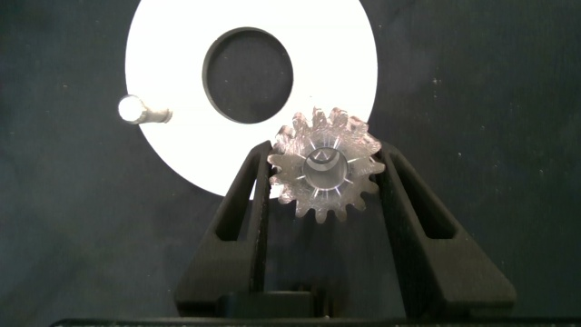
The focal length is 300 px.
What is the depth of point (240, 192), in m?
0.092
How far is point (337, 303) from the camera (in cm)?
18.7
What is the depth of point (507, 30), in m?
0.151
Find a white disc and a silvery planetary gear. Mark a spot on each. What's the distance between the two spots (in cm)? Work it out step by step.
White disc: at (202, 143), depth: about 16.9 cm
Silvery planetary gear: at (323, 150), depth: about 10.4 cm
Difference in the image plane: about 6.3 cm
Depth difference = 16.9 - 10.4 = 6.5 cm
Total distance = sqrt(difference in the image plane^2 + depth difference^2) = sqrt(6.3^2 + 6.5^2) = 9.1 cm
